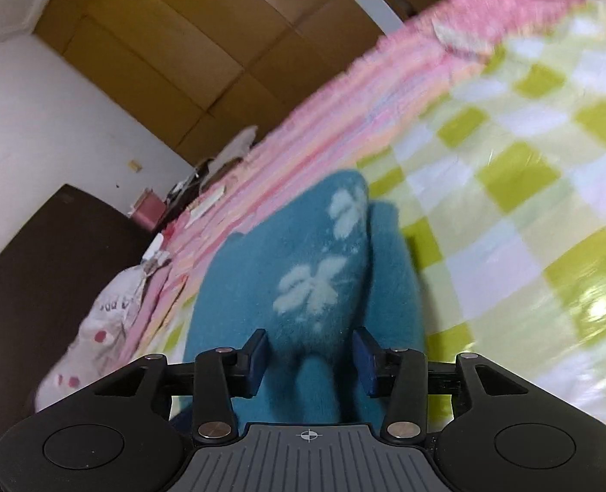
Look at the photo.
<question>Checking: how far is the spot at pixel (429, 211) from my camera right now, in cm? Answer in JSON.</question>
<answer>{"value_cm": 26.5}</answer>
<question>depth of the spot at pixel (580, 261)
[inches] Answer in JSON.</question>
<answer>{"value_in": 5.3}</answer>
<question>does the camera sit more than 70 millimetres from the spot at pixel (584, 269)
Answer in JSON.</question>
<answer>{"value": true}</answer>
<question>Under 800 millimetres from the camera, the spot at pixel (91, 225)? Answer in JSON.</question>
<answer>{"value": false}</answer>
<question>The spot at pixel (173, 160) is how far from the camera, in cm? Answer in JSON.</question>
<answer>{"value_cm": 225.8}</answer>
